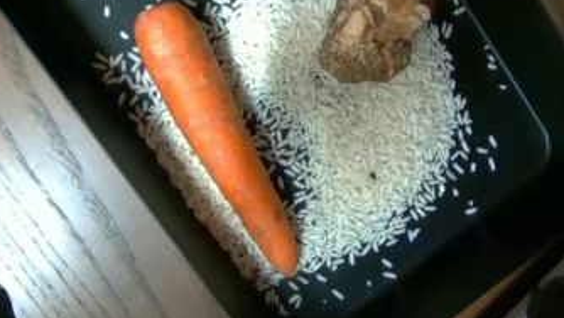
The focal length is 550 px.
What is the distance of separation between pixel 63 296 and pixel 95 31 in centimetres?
12.5

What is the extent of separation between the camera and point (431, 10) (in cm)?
24.7

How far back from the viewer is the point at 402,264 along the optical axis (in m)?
0.28

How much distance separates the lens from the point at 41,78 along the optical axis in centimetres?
24.6

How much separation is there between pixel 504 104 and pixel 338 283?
123 millimetres

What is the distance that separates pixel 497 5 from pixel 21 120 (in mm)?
227

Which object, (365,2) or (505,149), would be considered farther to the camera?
(505,149)

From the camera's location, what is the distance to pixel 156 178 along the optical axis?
25.5cm

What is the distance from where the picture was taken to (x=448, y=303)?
25.8 centimetres

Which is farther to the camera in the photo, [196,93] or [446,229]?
[446,229]

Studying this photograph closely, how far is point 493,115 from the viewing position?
277 millimetres

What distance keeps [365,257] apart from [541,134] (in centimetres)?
11.1

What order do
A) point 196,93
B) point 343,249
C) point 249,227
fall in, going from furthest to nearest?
point 343,249
point 249,227
point 196,93

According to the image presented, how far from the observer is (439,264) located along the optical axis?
0.28 meters

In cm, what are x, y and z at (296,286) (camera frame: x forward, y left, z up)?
(27.5, -0.7, -6.2)

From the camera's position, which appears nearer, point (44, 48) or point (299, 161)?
point (44, 48)

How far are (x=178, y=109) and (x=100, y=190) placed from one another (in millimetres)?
60

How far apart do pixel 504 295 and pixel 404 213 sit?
0.239ft

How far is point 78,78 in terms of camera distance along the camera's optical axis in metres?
0.24

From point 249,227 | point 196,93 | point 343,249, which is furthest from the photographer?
point 343,249

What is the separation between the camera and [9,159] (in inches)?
9.82

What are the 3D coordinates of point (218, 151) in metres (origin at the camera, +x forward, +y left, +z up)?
(0.236, 0.027, 0.004)

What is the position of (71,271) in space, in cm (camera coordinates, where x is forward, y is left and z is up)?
(26.0, 9.9, -5.2)
